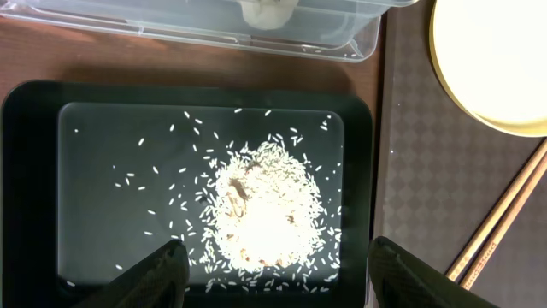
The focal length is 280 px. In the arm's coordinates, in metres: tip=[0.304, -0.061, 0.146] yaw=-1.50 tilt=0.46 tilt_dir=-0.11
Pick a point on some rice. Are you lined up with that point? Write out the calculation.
Rice: at (257, 215)
Spot straight below the gripper: (258, 192)
Gap right in the picture ~ -0.001 m
Gap up in the picture ~ -0.020 m
Picture right, in the arm's axes = (cos(yaw), sin(yaw)) = (cos(-1.50), sin(-1.50)) = (0.071, -0.997)
Picture up, in the arm's axes = (-sin(yaw), cos(yaw)) = (0.997, 0.071)
Move = gap right * picture right + gap up * picture up = -0.001 * (0.071, -0.997) + (-0.020) * (0.997, 0.071) = (-0.020, 0.000) m
New position = tip + move = (0.304, -0.061) + (-0.020, 0.000) = (0.284, -0.061) m
Distance to move = sqrt((-0.020)**2 + 0.000**2) = 0.02000 m
Lined up (within 0.02 m)? 0.02000 >= 0.02, so no
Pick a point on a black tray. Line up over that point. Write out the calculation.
Black tray: at (34, 172)
Spot straight below the gripper: (258, 192)
Gap right in the picture ~ -0.176 m
Gap up in the picture ~ 0.018 m
Picture right, in the arm's axes = (cos(yaw), sin(yaw)) = (cos(-1.50), sin(-1.50)) = (0.071, -0.997)
Picture up, in the arm's axes = (-sin(yaw), cos(yaw)) = (0.997, 0.071)
Move = gap right * picture right + gap up * picture up = -0.176 * (0.071, -0.997) + 0.018 * (0.997, 0.071) = (0.005, 0.177) m
New position = tip + move = (0.304, -0.061) + (0.005, 0.177) = (0.309, 0.116) m
Distance to move = sqrt(0.005**2 + 0.177**2) = 0.177 m
Already lined up (within 0.02 m)? 0.177 >= 0.02, so no
